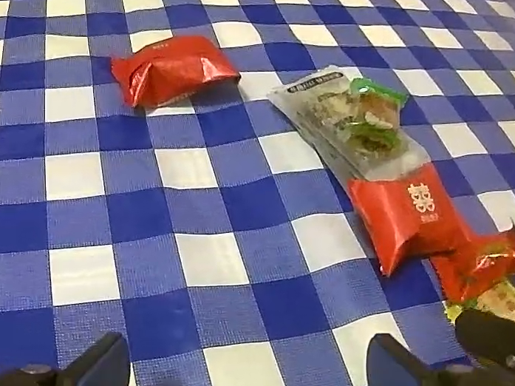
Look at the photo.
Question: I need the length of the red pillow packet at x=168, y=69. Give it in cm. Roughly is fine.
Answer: Roughly 6 cm at its longest.

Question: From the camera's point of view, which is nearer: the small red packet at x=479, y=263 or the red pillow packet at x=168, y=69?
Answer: The small red packet, by the look of it.

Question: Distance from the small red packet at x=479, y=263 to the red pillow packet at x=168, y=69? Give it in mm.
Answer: Just about 184 mm.

